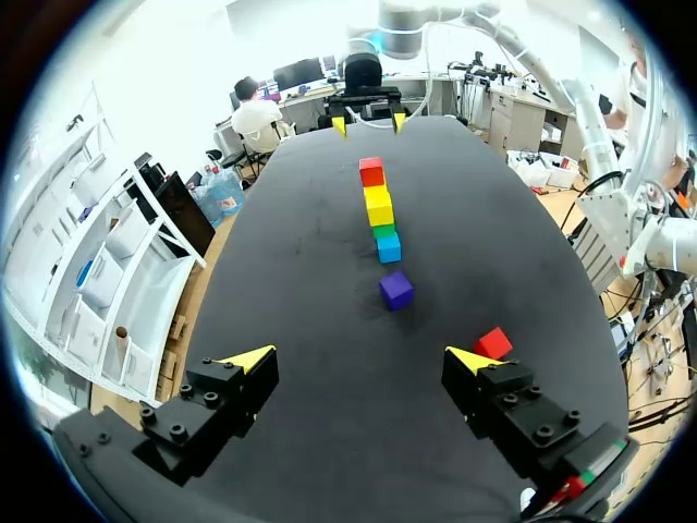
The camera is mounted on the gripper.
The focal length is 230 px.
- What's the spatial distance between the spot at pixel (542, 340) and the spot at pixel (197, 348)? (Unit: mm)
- 499 millimeters.
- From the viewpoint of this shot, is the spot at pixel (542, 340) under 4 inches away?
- No.
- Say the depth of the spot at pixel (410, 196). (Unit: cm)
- 42.0 centimeters.
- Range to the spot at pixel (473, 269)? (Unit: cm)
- 29.9 centimeters.
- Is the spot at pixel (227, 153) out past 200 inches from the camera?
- No.
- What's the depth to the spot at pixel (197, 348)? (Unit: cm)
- 28.2 centimeters.
